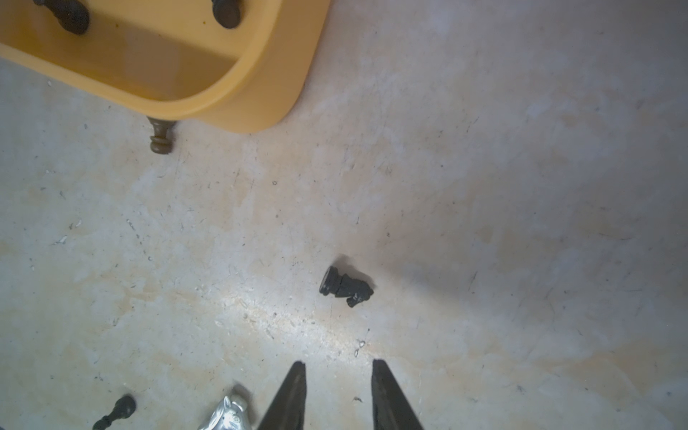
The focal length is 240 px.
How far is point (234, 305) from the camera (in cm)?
17.1
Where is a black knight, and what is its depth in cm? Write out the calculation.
Location: (345, 285)
Opposite edges: (323, 278), (368, 299)
Size in pixels = √((368 - 323)² + (299 - 278)²) = 50 px
Physical size ≈ 3.0 cm
Distance = focal length × physical size / size in pixels = 240 × 3.0 / 50 = 14.4 cm
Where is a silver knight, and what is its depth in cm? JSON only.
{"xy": [225, 415], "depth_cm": 16.6}
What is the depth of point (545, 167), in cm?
13.1
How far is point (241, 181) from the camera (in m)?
0.16
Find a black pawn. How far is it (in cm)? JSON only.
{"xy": [116, 411], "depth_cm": 18.6}
